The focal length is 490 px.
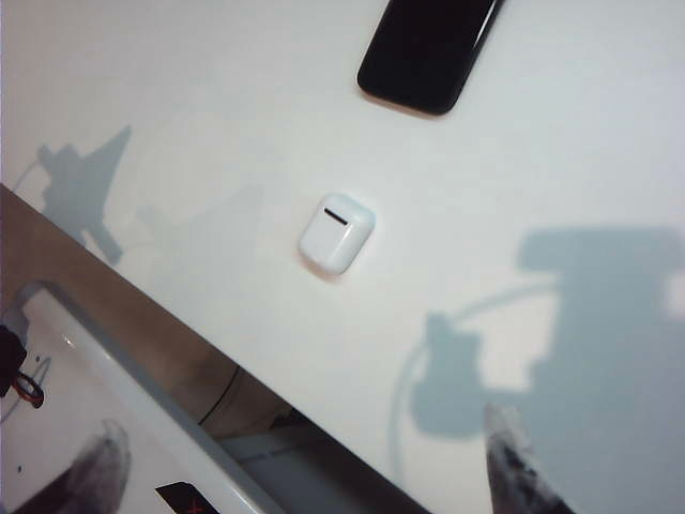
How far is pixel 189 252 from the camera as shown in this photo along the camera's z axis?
0.430m

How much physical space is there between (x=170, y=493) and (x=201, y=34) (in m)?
0.410

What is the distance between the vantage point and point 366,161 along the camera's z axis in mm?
372

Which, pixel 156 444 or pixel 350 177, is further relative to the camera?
pixel 156 444

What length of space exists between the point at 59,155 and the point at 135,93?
0.117 metres

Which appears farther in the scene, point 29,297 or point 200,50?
point 29,297

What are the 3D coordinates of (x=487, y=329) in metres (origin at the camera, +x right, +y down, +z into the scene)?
(0.090, 0.048, 0.316)

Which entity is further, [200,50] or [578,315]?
[200,50]

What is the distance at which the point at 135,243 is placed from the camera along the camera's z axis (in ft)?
1.506

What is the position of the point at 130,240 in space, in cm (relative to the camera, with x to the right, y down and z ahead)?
(-20.7, -1.4, 46.2)

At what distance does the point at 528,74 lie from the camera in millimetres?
332

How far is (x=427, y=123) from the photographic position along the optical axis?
35.6 centimetres

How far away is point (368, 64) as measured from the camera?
37.2 cm

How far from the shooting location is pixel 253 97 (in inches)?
16.84

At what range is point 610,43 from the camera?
0.313m

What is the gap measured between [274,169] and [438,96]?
14.5cm

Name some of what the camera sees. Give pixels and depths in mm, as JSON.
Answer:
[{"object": "wireless headphone case", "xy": [335, 230], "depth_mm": 348}]

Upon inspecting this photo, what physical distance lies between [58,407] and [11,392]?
75mm
